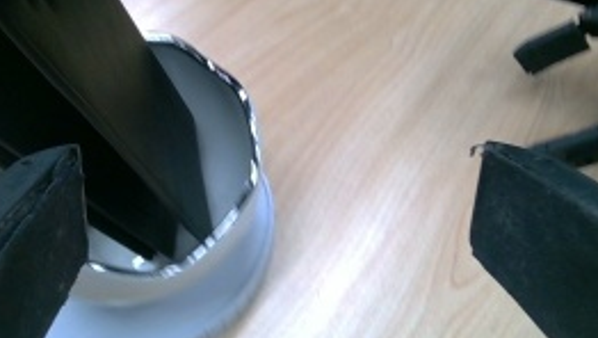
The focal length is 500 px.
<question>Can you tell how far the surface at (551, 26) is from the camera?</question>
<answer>It's roughly 42.7cm from the lens.</answer>
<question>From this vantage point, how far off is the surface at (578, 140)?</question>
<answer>29.6cm, roughly.</answer>
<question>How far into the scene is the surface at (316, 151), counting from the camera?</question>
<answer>Looks like 33.9cm.</answer>
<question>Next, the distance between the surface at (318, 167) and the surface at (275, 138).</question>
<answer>Roughly 3.8cm in a straight line.</answer>
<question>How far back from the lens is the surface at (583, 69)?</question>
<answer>About 39.3cm.</answer>
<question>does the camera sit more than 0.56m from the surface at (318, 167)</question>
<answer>No.</answer>
